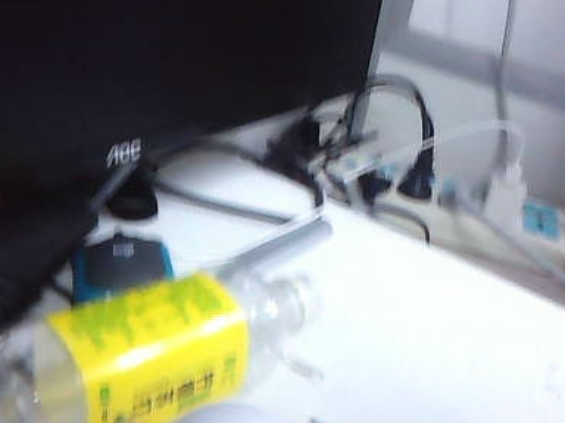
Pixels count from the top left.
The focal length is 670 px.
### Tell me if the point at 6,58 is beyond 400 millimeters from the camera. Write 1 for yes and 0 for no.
0

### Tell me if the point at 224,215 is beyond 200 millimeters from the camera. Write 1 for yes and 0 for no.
1

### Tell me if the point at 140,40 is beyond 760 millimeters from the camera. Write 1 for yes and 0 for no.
0

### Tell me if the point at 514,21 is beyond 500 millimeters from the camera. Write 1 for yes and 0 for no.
1

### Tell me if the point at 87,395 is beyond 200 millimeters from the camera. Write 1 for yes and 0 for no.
1

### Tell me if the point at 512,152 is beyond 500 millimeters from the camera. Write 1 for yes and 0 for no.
1

